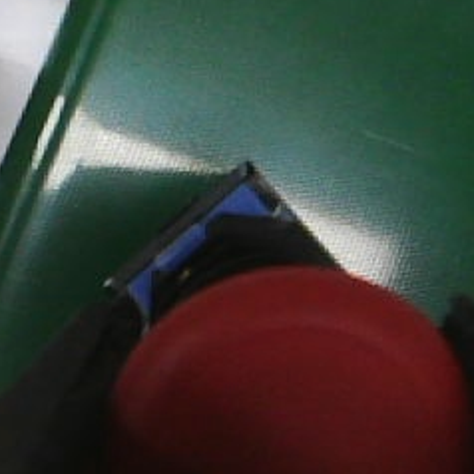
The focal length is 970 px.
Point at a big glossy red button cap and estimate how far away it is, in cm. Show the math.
Pixel: (293, 415)
Edge pixels: (110, 456), (473, 456)
Size in the image = 473 - 110 = 363 px
True size: about 3.8 cm
Depth = focal length * true size / size in the image = 970 * 3.8 / 363 = 10.2 cm
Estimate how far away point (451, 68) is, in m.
0.20
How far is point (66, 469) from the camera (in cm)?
9.1
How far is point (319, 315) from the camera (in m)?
0.10
